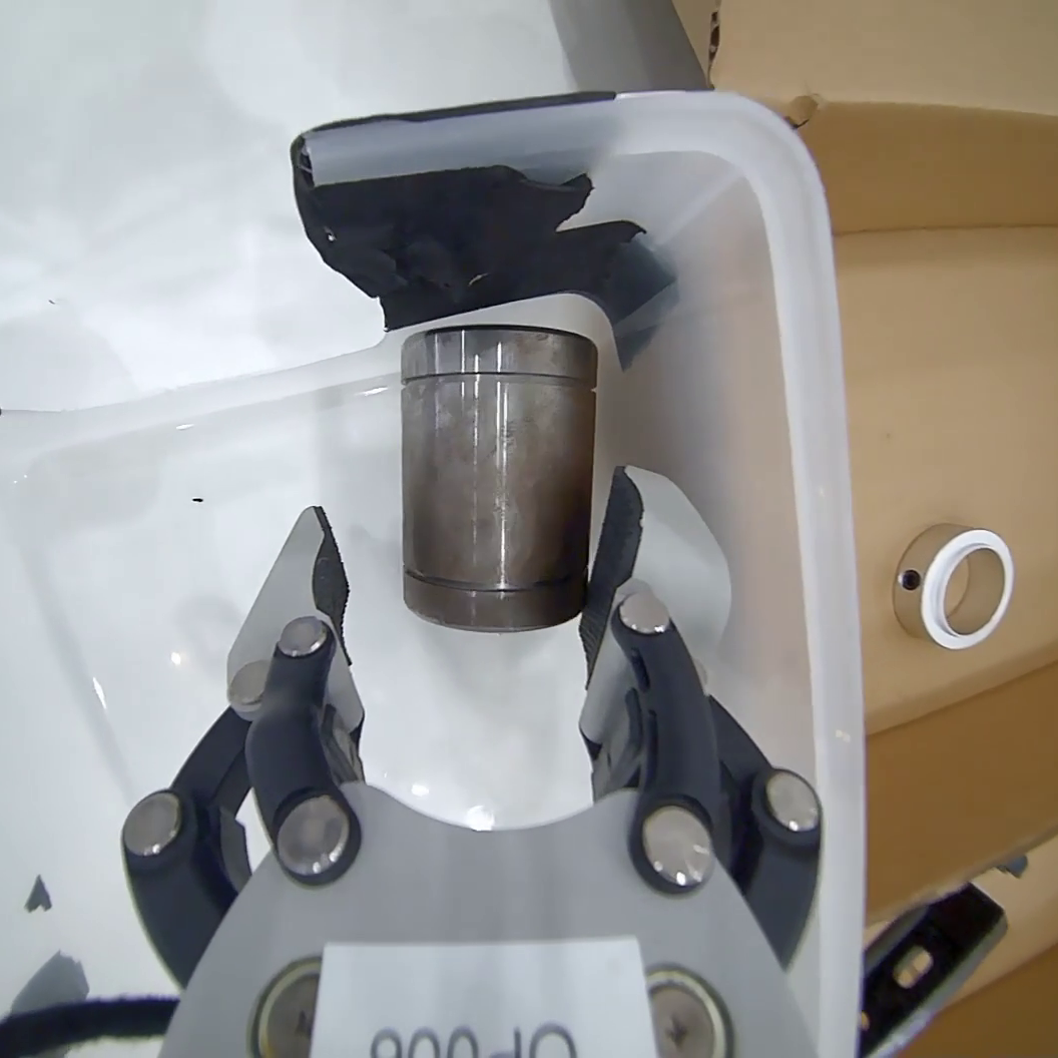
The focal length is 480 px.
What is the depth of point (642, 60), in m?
0.147
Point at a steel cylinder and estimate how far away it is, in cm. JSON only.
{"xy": [496, 406], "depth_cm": 10.6}
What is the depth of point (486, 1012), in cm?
4.3
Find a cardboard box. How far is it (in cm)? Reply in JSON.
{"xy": [990, 148], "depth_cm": 11.4}
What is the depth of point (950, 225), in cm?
16.4
